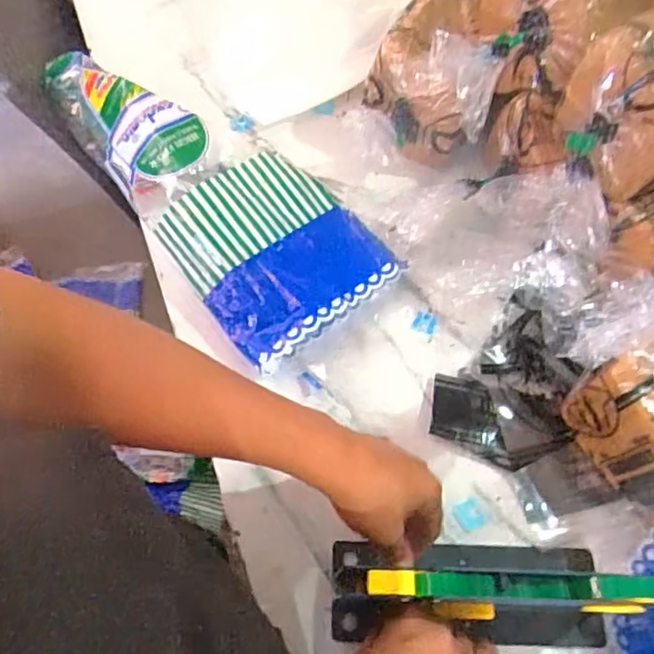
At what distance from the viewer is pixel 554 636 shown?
46.8 centimetres

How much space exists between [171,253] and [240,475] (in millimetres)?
220

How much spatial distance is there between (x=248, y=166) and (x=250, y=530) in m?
0.338

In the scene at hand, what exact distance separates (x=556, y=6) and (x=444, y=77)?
0.117m

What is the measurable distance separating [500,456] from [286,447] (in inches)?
9.51

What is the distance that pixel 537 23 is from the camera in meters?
0.533

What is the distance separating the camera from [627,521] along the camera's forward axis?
1.633 feet

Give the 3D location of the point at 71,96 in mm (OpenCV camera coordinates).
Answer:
(-274, -247, 632)

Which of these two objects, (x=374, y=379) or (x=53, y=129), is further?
(x=53, y=129)

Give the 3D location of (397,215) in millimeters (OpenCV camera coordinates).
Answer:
(75, -119, 631)

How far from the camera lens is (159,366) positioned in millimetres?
338

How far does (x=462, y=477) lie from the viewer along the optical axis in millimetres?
521

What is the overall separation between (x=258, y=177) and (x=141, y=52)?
1.130 ft

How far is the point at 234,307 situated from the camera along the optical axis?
543 mm

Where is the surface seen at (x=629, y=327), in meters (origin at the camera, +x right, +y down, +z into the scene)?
(0.207, 0.000, 0.405)

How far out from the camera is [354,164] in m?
0.651

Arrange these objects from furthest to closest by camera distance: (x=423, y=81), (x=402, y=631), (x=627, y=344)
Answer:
(x=423, y=81) > (x=627, y=344) > (x=402, y=631)

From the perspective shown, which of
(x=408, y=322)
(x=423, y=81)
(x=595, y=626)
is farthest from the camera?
(x=408, y=322)

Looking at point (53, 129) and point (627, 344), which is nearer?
point (627, 344)

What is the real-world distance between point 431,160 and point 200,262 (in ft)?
0.858

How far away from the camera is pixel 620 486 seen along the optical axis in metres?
0.508

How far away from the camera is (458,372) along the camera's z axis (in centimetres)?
55.9

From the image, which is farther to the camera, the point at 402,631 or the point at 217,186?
the point at 217,186
